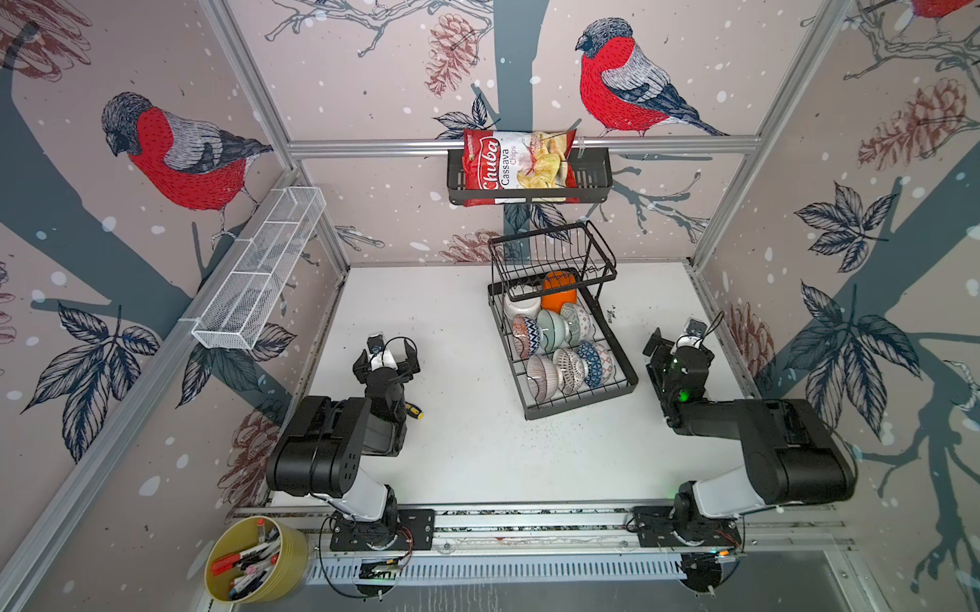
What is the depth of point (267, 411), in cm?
89.0
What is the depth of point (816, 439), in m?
0.469
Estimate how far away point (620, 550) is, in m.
0.725
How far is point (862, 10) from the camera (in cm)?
69.2
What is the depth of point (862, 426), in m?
0.698
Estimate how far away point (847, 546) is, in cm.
73.4
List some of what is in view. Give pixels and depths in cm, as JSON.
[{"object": "red cassava chips bag", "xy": [492, 160], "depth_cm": 89.6}, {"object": "aluminium base rail", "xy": [548, 542], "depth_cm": 73.5}, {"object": "white wire mesh basket", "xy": [238, 312], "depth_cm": 71.7}]
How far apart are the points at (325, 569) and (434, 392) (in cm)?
39.7
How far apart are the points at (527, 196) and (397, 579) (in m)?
0.847
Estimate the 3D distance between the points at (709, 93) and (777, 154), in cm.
23.3
